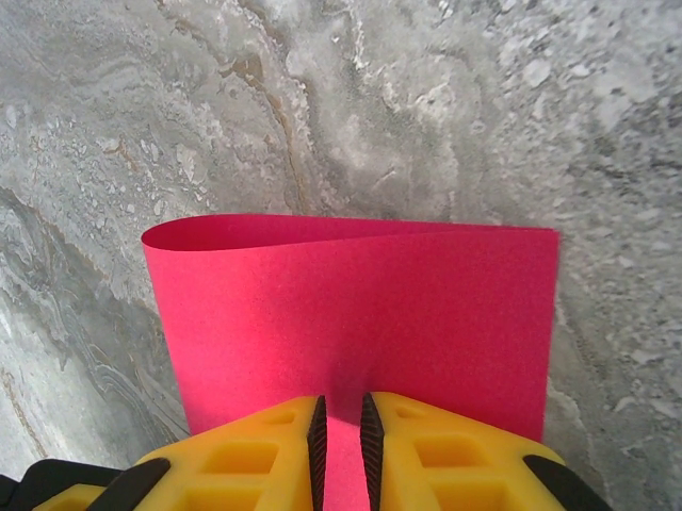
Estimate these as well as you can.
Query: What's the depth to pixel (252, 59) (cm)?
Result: About 10.0 centimetres.
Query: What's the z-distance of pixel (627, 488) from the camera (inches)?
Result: Around 2.7 inches.
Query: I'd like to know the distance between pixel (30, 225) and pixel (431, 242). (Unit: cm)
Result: Best guess: 19.6 centimetres.
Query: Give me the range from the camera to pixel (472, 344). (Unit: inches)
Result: Depth: 3.1 inches.
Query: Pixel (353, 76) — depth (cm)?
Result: It's roughly 8.5 centimetres from the lens.
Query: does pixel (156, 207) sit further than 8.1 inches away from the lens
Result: No
